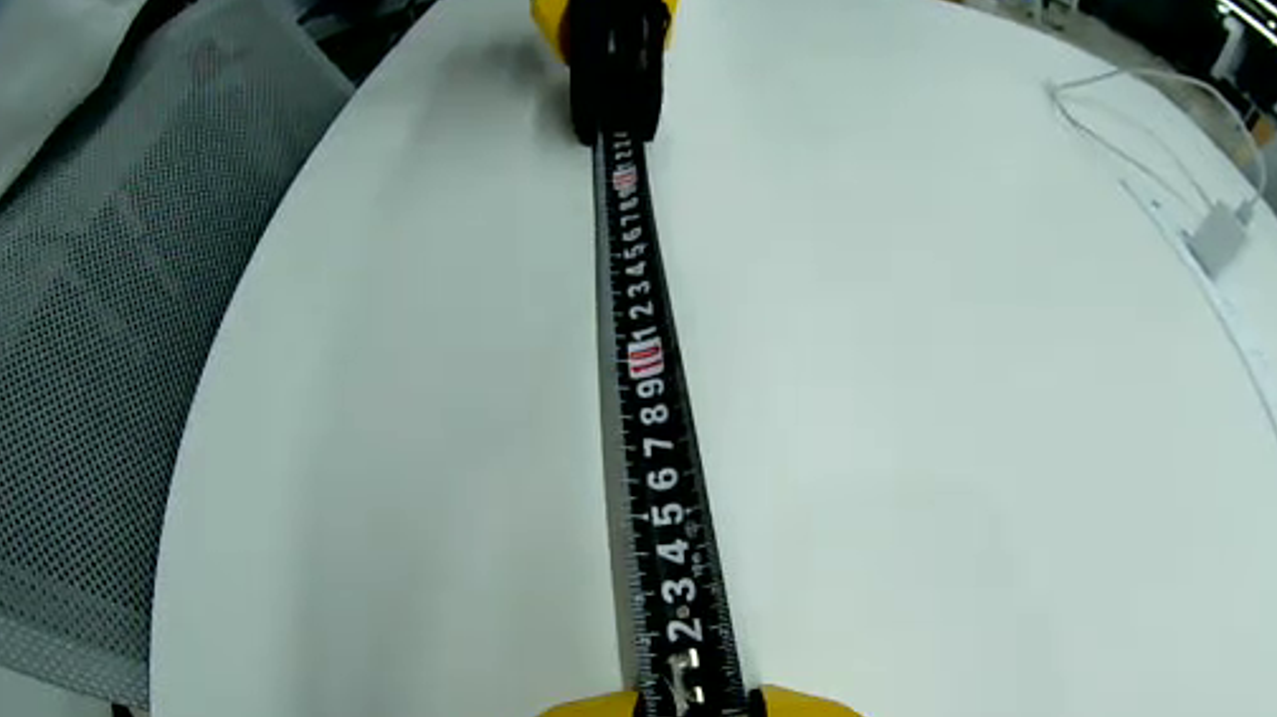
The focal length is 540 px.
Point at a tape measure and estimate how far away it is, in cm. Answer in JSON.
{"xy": [687, 677], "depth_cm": 11.5}
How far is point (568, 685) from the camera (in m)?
0.12
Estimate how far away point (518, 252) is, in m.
0.19
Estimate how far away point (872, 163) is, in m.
0.23
